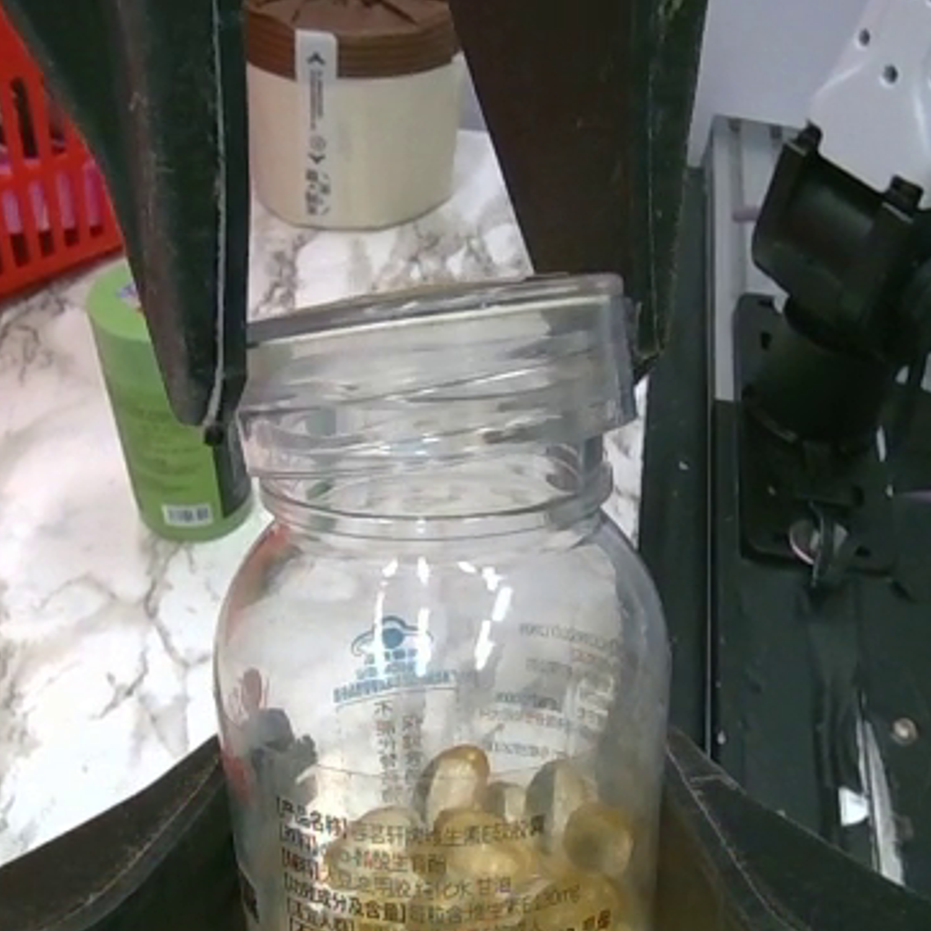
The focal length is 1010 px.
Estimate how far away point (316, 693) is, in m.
0.094
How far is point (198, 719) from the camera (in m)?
0.377
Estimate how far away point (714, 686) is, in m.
0.416
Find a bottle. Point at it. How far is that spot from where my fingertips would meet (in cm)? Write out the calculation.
Where the fingertips would meet: at (458, 744), depth ≈ 14.9 cm
Bottle: at (447, 662), depth ≈ 9.2 cm
Ahead = object depth − fingertip depth = 9.2 − 14.9 = -5.7 cm
Right of the fingertips ≈ 0.1 cm
Down from the fingertips ≈ -1.5 cm
Distance = √(ahead² + right² + down²) = √((-5.7)² + 0.1² + (-1.5)²) = 5.9 cm
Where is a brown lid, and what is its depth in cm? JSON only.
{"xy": [388, 29], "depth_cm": 50.5}
